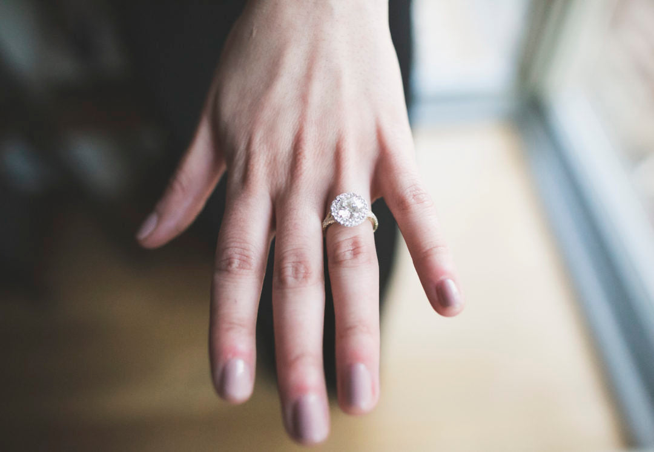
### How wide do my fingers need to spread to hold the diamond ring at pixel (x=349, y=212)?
1.7 centimetres

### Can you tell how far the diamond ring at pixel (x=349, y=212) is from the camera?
19.6 centimetres

